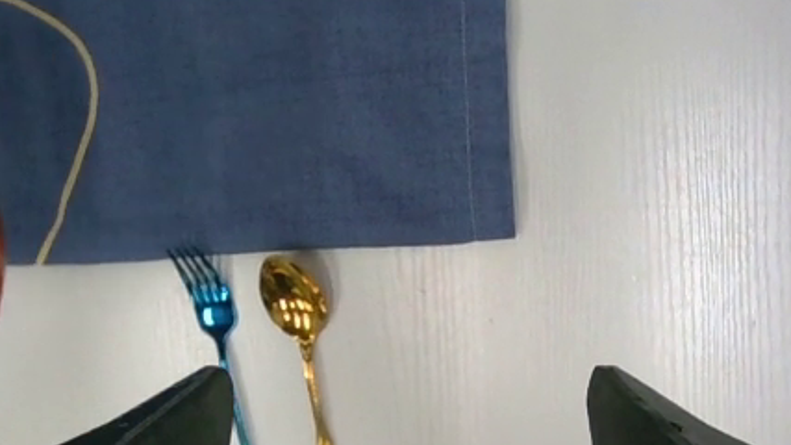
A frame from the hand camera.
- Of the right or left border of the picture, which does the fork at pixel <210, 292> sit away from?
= right
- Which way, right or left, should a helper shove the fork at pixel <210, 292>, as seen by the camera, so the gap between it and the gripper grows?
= left
